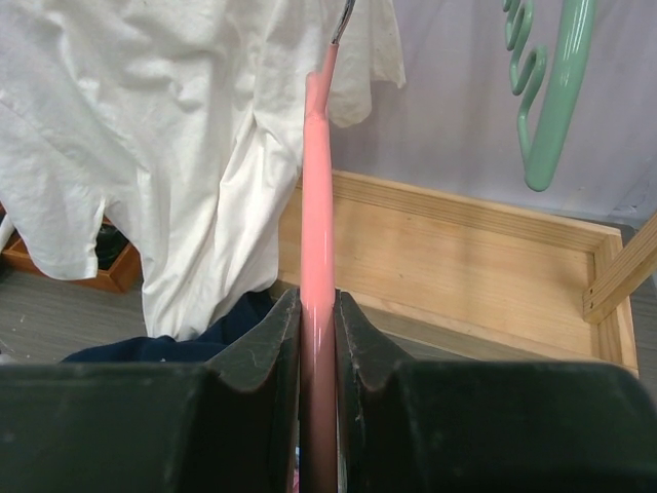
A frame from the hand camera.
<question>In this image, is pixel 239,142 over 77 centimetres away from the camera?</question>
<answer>no</answer>
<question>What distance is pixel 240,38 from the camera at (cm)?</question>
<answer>39.5 centimetres</answer>
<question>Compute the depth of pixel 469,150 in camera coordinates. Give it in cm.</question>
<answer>64.3 centimetres</answer>
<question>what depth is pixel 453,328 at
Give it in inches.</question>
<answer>18.6 inches</answer>
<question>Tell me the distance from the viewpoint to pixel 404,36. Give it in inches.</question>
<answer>21.2 inches</answer>
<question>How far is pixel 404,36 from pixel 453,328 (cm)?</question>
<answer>38.7 centimetres</answer>
